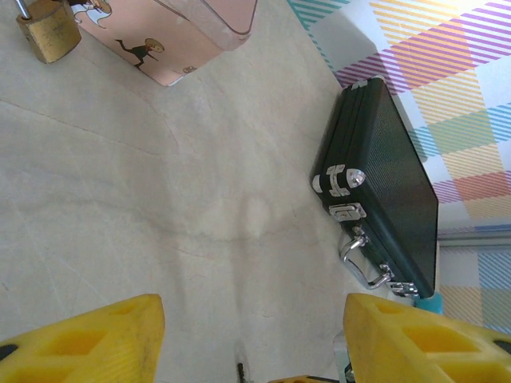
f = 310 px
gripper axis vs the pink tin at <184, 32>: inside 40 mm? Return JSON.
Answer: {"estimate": false}
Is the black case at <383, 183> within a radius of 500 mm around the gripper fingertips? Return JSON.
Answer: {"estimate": true}
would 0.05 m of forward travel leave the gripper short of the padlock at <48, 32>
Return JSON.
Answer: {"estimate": true}
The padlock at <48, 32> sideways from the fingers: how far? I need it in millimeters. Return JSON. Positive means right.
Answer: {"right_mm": -113}
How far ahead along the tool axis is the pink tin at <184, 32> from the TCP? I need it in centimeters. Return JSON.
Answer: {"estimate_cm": 14.9}
